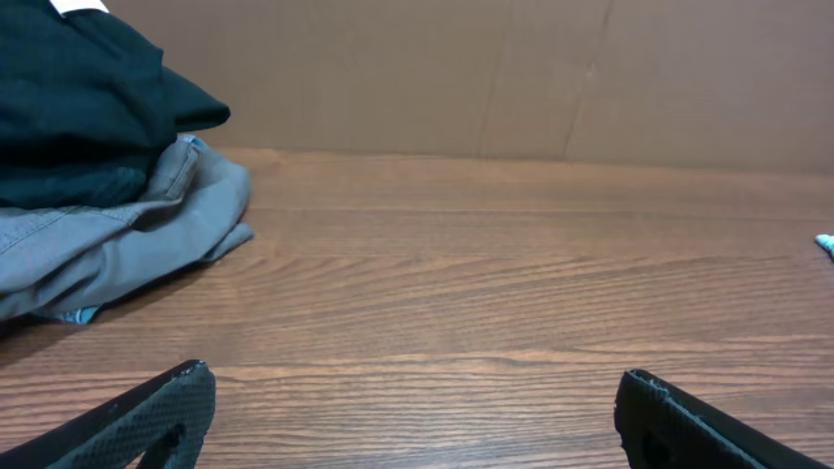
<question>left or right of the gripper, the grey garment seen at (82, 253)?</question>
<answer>Left.</answer>
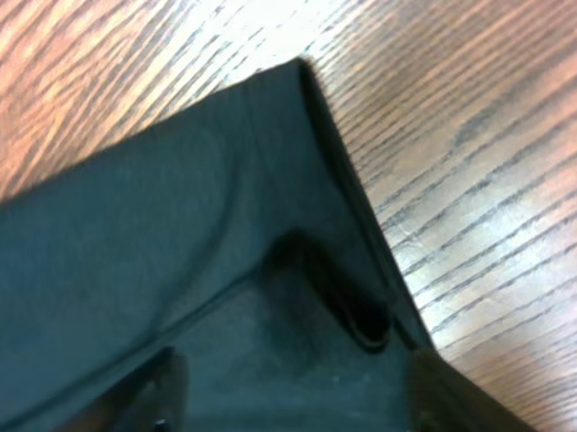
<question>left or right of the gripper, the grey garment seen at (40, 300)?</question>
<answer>Left.</answer>
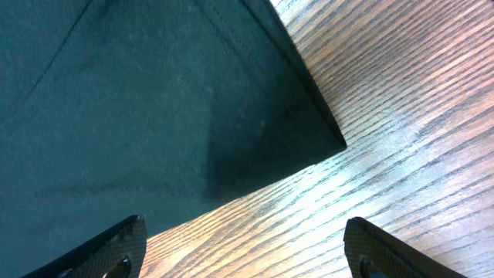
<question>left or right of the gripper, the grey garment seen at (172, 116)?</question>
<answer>Left.</answer>
